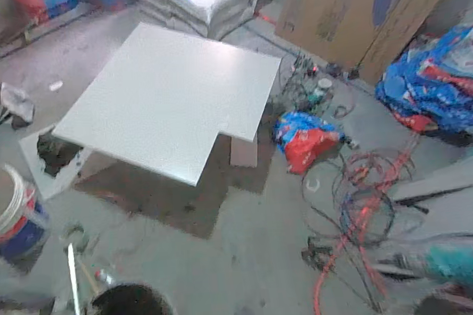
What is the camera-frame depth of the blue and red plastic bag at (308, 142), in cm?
136.7
